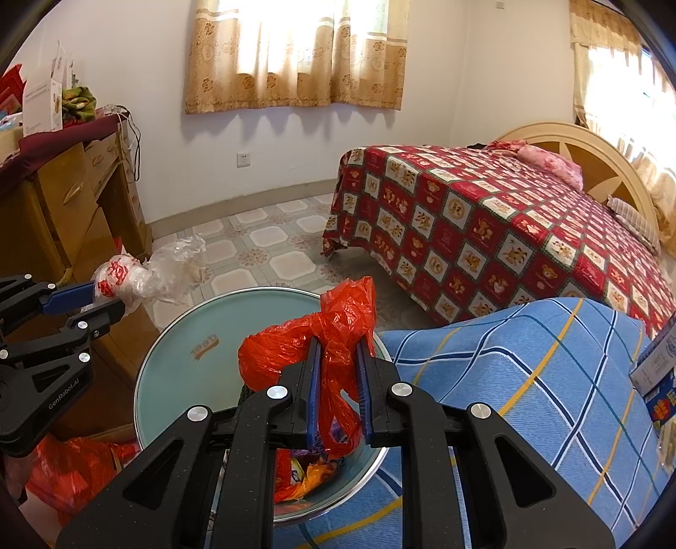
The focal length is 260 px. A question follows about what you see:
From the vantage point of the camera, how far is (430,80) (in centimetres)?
170.2

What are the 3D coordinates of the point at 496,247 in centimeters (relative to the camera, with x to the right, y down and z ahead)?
(40.5, -7.5, 56.1)

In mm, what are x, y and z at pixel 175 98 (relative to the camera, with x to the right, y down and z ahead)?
(-835, -938, 931)

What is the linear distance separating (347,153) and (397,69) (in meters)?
1.235

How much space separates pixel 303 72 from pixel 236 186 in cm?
83.0

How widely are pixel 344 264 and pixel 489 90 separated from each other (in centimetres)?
233.6

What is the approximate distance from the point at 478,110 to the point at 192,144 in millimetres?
2535

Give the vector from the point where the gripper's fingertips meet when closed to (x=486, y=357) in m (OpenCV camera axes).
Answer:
(0.144, 0.041, 0.081)

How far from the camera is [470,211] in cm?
59.4

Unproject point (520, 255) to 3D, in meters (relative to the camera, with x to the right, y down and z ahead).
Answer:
(0.443, -0.052, 0.507)

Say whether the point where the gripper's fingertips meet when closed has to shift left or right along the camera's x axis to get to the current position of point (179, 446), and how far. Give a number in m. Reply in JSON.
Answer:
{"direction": "left", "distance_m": 0.043}

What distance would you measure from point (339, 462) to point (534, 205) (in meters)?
0.844

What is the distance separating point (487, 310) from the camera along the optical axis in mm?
636

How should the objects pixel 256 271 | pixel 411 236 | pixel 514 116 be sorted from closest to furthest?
pixel 411 236 < pixel 256 271 < pixel 514 116

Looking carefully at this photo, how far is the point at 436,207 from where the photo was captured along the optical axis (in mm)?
686

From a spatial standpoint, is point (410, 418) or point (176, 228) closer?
point (410, 418)

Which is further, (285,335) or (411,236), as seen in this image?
(411,236)

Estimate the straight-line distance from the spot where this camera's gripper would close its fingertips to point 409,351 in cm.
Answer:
26.5

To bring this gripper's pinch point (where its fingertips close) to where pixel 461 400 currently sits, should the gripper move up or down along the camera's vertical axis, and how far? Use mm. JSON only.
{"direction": "down", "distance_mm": 67}

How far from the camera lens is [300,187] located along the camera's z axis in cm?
177.3

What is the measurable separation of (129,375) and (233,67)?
1.431 metres

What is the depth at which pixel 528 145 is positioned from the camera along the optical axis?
1.456m

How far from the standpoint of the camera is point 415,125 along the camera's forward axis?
6.468 ft

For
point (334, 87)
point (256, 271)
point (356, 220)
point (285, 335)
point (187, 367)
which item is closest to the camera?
point (285, 335)

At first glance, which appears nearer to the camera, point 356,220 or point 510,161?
point 356,220

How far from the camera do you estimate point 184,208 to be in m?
1.374

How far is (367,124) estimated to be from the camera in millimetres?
1730
